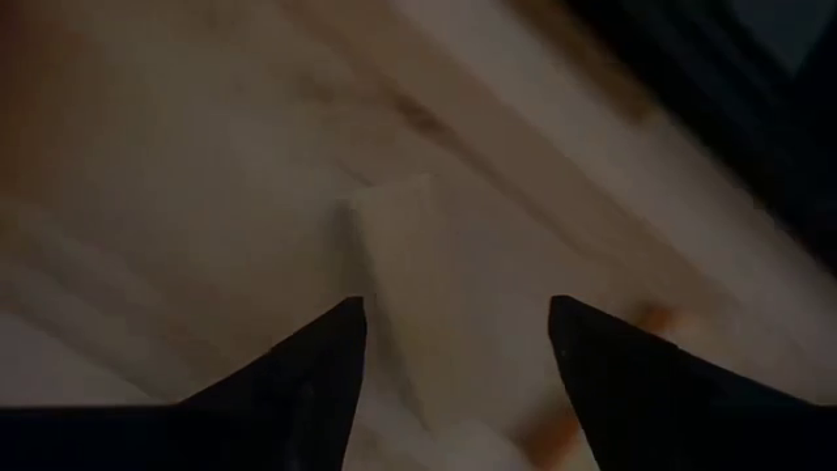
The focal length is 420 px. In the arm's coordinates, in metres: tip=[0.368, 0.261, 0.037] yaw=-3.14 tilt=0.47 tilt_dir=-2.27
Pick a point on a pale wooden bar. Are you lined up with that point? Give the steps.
Pale wooden bar: at (399, 262)
Spot straight below the gripper: (433, 302)
Gap right in the image ≈ -0.011 m
Gap up in the image ≈ 0.012 m
Image right, in the arm's axes = (cos(yaw), sin(yaw)) = (cos(-3.14), sin(-3.14)) = (-1.000, -0.002)
Image up, in the arm's axes = (-sin(yaw), cos(yaw)) = (0.002, -1.000)
Move = gap right * image right + gap up * image up = -0.011 * (-1.000, -0.002) + 0.012 * (0.002, -1.000) = (0.011, -0.012) m
Goal = tip + move = (0.368, 0.261) + (0.011, -0.012) = (0.379, 0.249) m
Distance to move = sqrt(0.011^2 + (-0.012)^2) = 0.016 m
Lined up (within 0.02 m)? 0.016 < 0.02, so yes
